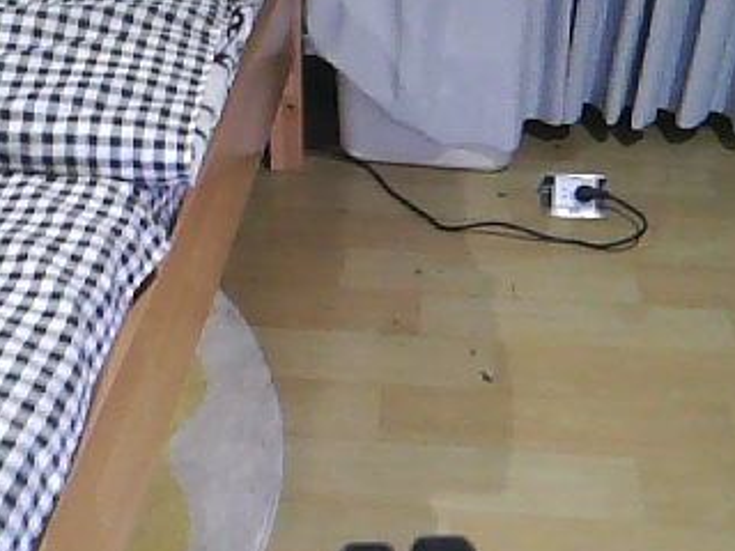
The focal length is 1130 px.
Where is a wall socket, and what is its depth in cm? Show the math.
Position in the image: (561, 198)
Opposite edges: (540, 195), (598, 195)
Apparent size = 598 − 540 = 58 px
True size ≈ 10.7 cm
Distance = focal length × true size / apparent size = 1130 × 10.7 / 58 = 208.5 cm
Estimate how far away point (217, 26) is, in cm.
129.2
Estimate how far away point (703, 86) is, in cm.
229.9
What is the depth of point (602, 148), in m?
2.353
